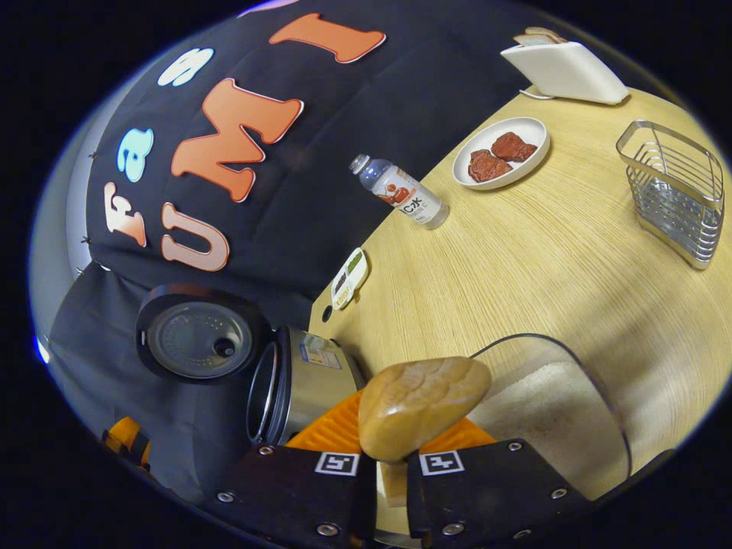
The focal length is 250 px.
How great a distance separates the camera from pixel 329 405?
238 millimetres

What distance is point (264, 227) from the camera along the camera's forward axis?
27.66 inches

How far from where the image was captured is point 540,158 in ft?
0.79

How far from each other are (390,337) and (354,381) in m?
0.13

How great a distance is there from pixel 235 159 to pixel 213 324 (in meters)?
0.49

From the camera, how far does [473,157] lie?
38.8 centimetres

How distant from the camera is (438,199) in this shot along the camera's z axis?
0.39 metres

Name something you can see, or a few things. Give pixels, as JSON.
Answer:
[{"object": "wooden spoon", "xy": [419, 405]}]

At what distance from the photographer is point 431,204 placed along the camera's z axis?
38.6 centimetres

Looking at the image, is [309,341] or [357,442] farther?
[309,341]

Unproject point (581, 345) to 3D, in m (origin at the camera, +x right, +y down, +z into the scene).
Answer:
(0.182, 0.069, 0.139)

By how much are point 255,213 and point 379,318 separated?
513 mm

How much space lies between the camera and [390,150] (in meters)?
0.55

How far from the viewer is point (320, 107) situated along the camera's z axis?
457 millimetres

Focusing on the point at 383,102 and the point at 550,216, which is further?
the point at 383,102

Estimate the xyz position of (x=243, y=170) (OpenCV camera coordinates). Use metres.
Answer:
(-0.343, -0.323, 0.557)

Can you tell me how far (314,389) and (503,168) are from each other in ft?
1.44

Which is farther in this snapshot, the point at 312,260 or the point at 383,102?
the point at 312,260
